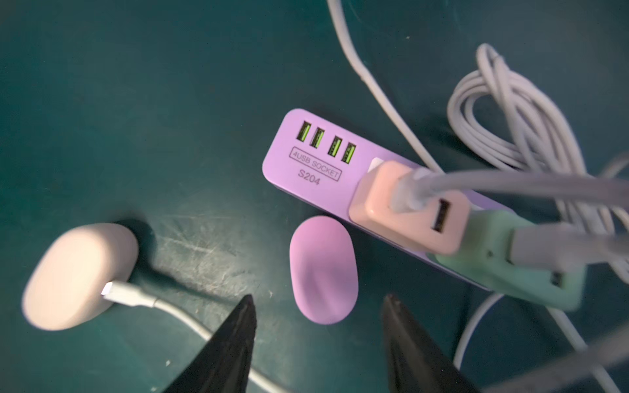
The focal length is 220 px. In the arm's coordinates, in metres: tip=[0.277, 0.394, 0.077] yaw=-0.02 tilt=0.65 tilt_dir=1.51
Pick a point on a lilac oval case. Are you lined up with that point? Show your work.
Lilac oval case: pixel (323, 265)
Where the gripper would land, going straight down: (314, 287)
Offset right in the picture ≈ 0.005 m
Offset up in the picture ≈ 0.012 m
Picture right, in the arm's axes = (cos(yaw), sin(yaw)) = (cos(-0.02), sin(-0.02)) = (1.000, -0.020)
Picture up, in the arm's axes = (-sin(yaw), cos(yaw)) = (0.020, 1.000)
Move = offset right × picture right + offset up × picture up = 0.005 × (1.000, -0.020) + 0.012 × (0.020, 1.000) = (0.005, 0.012) m
Goal = tip + move = (0.277, 0.394) + (0.005, 0.012) = (0.282, 0.406) m
Distance to move = √(0.005² + 0.012²) = 0.013 m
Lined up (within 0.02 m)? 0.013 < 0.02, so yes
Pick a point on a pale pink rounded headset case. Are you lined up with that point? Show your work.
Pale pink rounded headset case: pixel (75, 272)
Where the gripper would land, going straight down: (314, 287)
Offset right in the picture ≈ -0.140 m
Offset up in the picture ≈ 0.006 m
Picture right, in the arm's axes = (cos(yaw), sin(yaw)) = (cos(-0.02), sin(-0.02)) = (1.000, -0.020)
Picture up, in the arm's axes = (-sin(yaw), cos(yaw)) = (0.020, 1.000)
Move = offset right × picture right + offset up × picture up = -0.140 × (1.000, -0.020) + 0.006 × (0.020, 1.000) = (-0.140, 0.009) m
Goal = tip + move = (0.277, 0.394) + (-0.140, 0.009) = (0.137, 0.403) m
Distance to move = √((-0.140)² + 0.009²) = 0.140 m
Lined up (within 0.02 m)? 0.140 ≥ 0.02, so no
